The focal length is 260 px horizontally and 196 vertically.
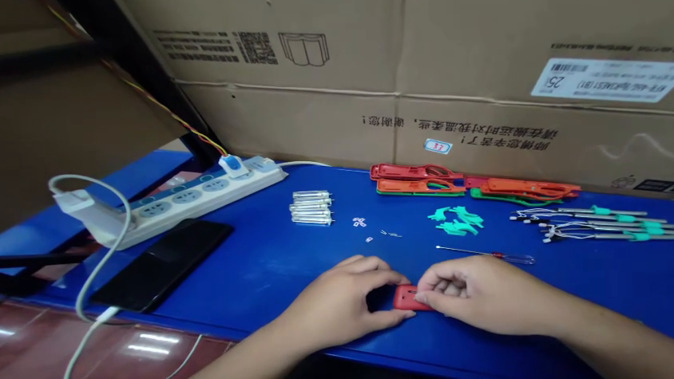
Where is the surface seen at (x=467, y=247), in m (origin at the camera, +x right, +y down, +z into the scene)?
(0.176, 0.102, 0.313)

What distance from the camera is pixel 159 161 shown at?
0.607 m

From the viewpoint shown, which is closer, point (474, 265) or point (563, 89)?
point (474, 265)

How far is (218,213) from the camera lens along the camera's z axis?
1.456 ft

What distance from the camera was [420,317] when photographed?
0.236 m

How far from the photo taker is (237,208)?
447mm

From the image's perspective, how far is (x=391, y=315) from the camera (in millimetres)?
227

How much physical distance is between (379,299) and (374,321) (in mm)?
39

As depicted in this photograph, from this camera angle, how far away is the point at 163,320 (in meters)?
0.303

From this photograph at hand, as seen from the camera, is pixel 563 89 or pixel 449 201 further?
pixel 449 201

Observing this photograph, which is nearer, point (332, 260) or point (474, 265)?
point (474, 265)

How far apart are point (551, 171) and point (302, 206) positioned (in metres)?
0.417

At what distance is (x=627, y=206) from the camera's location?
33.9cm

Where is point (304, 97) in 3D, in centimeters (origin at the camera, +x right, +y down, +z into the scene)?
(-4.3, -17.7, 44.5)

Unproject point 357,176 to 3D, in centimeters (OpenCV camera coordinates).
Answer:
(4.0, -3.0, 49.2)

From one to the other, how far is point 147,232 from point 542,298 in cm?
47.5

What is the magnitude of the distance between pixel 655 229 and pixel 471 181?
0.280 m

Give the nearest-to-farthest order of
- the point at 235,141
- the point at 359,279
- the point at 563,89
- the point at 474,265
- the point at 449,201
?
the point at 474,265 < the point at 359,279 < the point at 563,89 < the point at 449,201 < the point at 235,141

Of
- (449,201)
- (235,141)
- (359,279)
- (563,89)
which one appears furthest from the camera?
(235,141)

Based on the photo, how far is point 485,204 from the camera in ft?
1.258

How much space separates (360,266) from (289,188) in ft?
0.882

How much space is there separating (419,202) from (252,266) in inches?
10.80

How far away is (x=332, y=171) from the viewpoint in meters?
0.524
